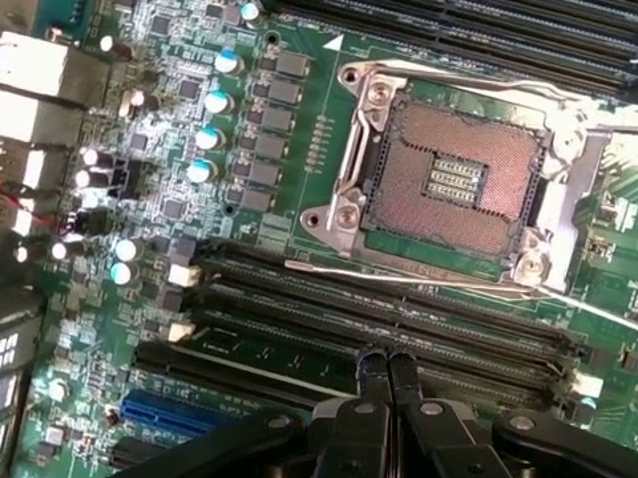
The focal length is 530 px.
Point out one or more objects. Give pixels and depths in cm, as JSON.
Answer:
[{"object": "bare CPU socket", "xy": [449, 177], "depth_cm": 19.1}]

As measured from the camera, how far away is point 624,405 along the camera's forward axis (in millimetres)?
193

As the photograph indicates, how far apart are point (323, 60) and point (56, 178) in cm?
11.1

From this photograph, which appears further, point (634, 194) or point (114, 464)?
point (114, 464)

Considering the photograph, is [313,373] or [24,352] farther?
[24,352]

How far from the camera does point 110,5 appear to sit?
200 millimetres

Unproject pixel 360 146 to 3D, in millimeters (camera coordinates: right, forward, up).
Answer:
(15, 190, 34)

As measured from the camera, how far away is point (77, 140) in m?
0.206

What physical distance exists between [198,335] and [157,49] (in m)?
0.108

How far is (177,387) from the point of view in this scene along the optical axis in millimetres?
213

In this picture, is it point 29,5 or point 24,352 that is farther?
point 24,352

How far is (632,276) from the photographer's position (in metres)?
0.187

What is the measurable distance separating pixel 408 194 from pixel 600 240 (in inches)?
2.88

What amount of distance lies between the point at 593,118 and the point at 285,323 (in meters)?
0.135

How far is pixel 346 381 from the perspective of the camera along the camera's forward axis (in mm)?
185

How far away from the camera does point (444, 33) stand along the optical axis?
0.183 m

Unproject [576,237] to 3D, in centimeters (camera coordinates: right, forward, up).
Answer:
(8.9, 17.6, 0.1)

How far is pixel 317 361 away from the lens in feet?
0.628
